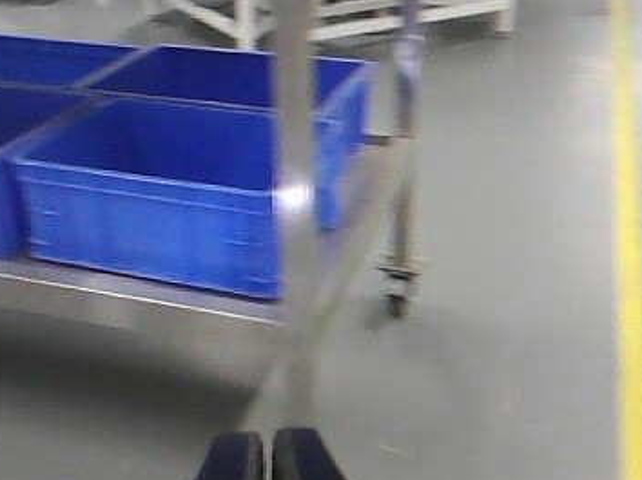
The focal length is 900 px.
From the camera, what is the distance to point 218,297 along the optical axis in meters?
1.254

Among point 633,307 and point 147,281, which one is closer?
point 147,281

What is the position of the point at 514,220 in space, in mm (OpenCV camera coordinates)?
(505, -52, 2408)

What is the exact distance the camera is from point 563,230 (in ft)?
7.732

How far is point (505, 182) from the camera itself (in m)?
2.631

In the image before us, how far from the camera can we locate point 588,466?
1.533 m

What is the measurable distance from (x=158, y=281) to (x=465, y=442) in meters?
0.635

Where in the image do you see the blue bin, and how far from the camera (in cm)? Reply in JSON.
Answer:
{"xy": [171, 183], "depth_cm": 122.3}

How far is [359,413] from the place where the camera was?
1.649m

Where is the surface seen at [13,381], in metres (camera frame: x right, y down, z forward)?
(-0.602, 0.277, 1.723)

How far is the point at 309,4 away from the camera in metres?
0.971

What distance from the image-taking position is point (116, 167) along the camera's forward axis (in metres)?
1.556

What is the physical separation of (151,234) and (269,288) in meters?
0.188

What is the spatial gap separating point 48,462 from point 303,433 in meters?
1.517

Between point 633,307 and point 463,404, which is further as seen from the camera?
point 633,307

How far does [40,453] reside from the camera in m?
1.532

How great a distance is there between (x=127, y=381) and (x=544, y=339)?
0.855 m

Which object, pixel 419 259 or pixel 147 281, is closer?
pixel 147 281
